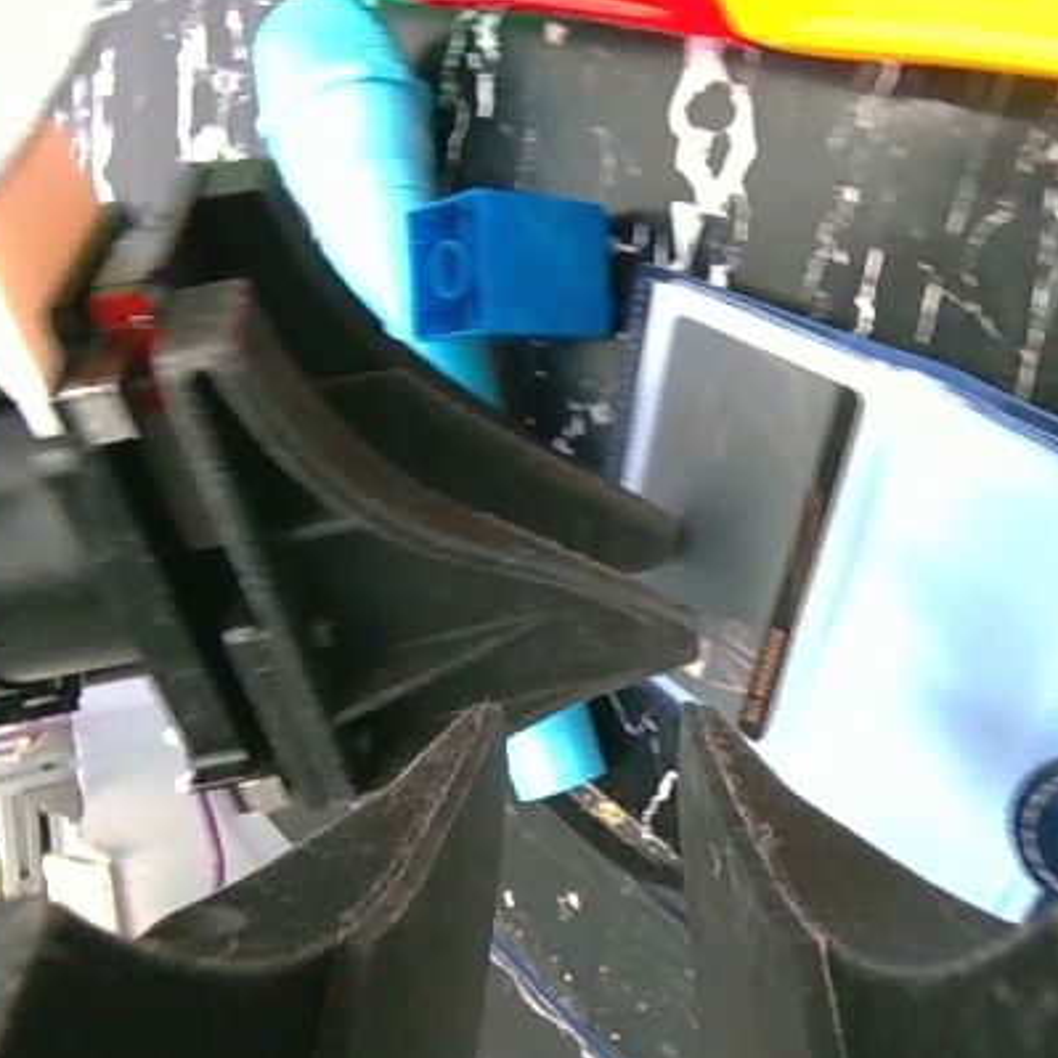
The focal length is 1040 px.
Prompt: How long is the blue toy brick from one end to the other? Measure in m. Reply in plain English.
Response: Based on the photo, the length of the blue toy brick is estimated at 0.048m.

Prompt: How far is the cyan toy microphone from me, looking through this camera? Measure in m. Reply in plain English.
Response: The estimated depth of the cyan toy microphone from the camera is 0.282m.

Prompt: Any idea how wide the blue toy brick is? Measure in m. Reply in plain English.
Response: The span of the blue toy brick from edge to edge is 0.032m.

Prompt: Give me the range from the camera to the blue toy brick. Measure in m. Reply in plain English.
Response: The blue toy brick is at a depth of 0.238m.

